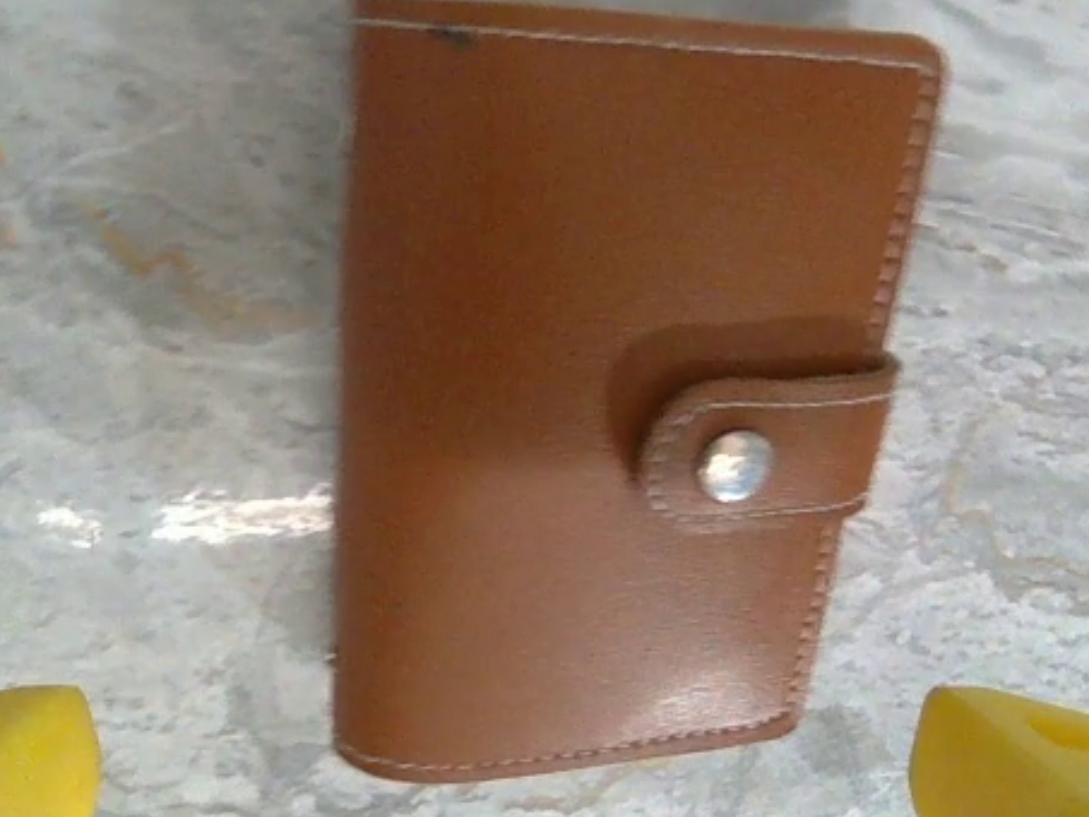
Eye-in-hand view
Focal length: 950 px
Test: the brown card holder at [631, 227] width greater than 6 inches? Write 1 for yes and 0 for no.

0

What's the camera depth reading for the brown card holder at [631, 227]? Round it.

4 inches

